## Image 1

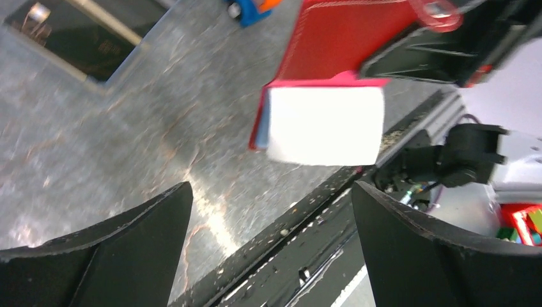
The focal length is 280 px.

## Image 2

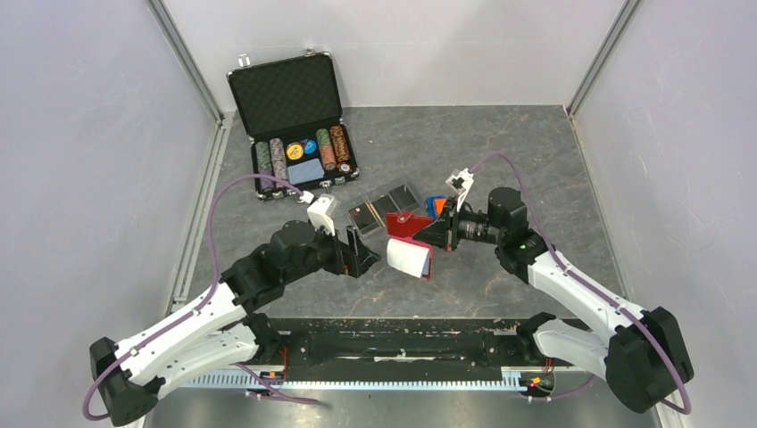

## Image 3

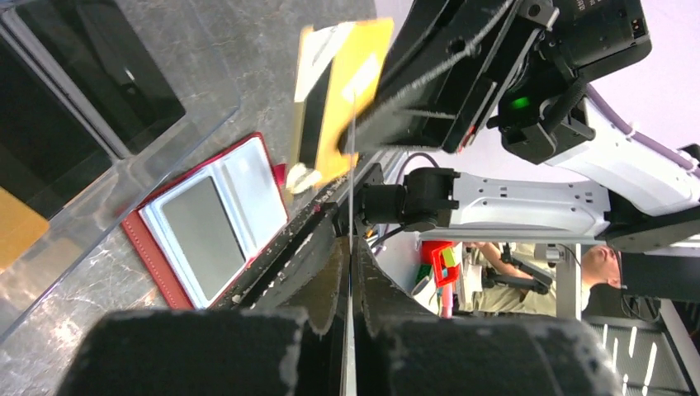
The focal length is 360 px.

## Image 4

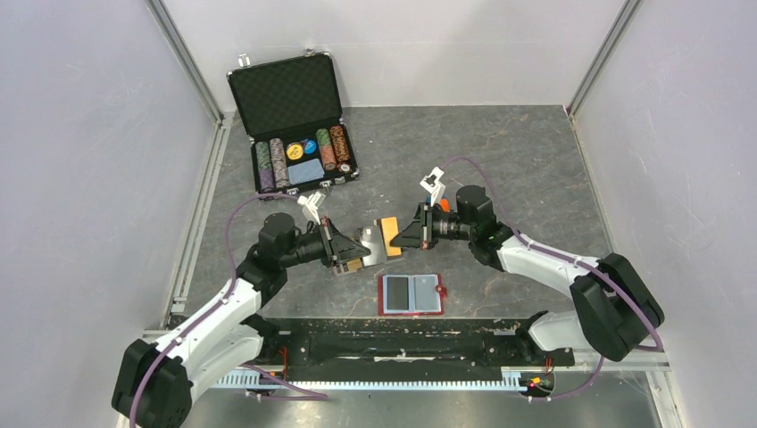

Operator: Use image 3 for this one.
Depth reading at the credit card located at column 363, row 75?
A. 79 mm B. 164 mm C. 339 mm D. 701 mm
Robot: B
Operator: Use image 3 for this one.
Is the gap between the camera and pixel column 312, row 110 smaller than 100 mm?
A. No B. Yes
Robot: A
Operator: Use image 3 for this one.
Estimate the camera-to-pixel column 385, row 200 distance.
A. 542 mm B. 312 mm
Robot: A
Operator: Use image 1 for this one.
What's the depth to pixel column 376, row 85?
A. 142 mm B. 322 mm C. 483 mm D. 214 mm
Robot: D
